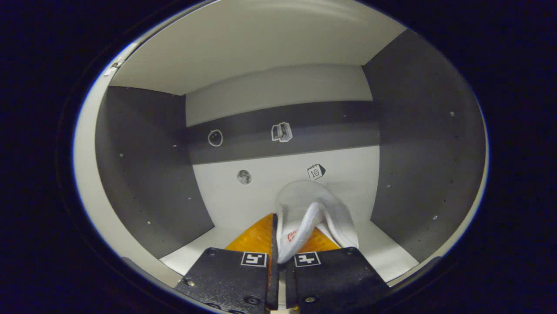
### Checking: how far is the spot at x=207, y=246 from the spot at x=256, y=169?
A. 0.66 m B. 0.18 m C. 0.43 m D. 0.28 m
D.

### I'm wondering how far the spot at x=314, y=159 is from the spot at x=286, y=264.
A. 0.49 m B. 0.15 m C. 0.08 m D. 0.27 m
D.

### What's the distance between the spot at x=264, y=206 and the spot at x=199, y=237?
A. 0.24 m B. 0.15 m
A.

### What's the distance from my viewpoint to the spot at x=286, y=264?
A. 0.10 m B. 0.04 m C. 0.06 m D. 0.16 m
C.

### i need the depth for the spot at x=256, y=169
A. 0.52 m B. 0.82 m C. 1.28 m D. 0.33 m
D.

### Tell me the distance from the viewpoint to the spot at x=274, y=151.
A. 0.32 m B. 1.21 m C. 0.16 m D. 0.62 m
A.

